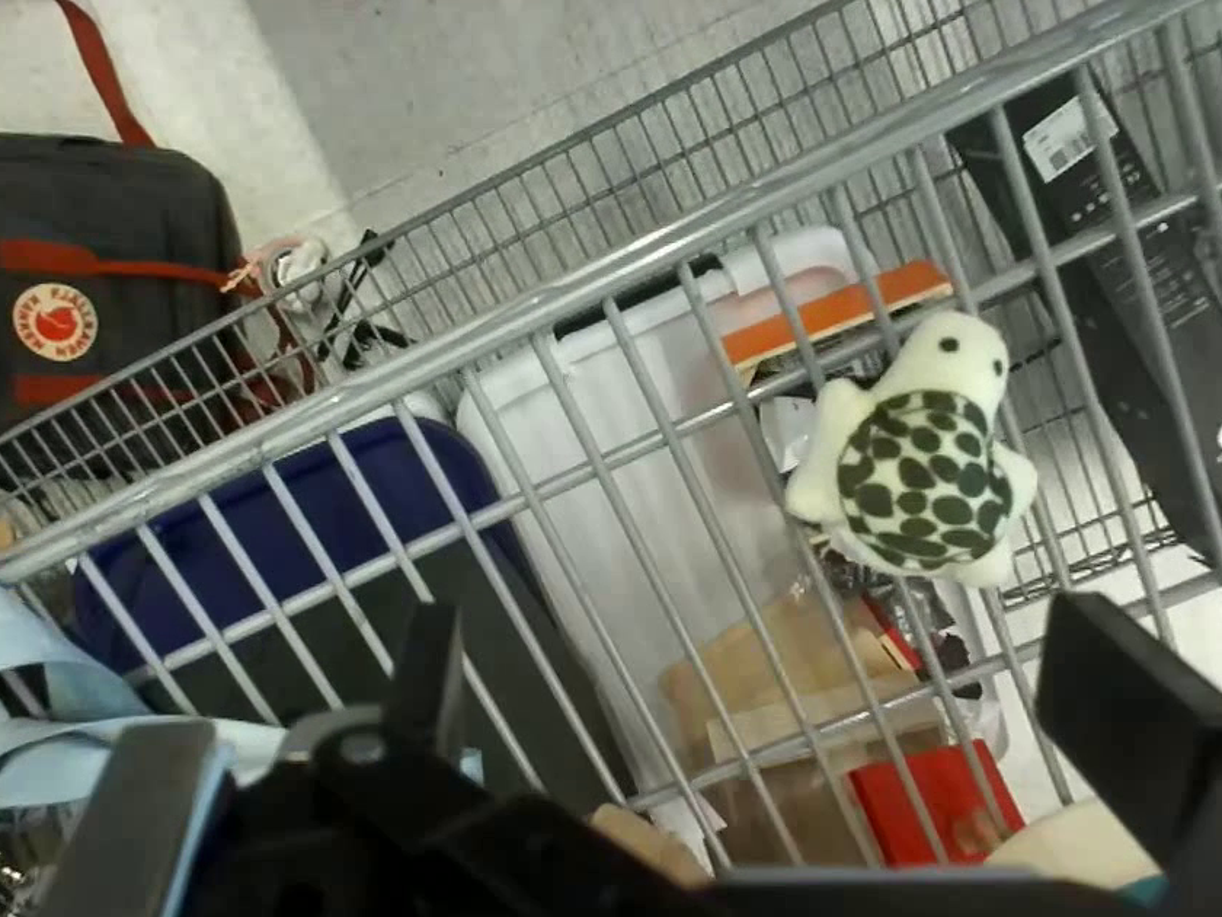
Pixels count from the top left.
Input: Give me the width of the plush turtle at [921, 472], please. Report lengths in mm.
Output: 55 mm
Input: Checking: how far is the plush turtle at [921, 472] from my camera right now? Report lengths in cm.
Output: 25 cm
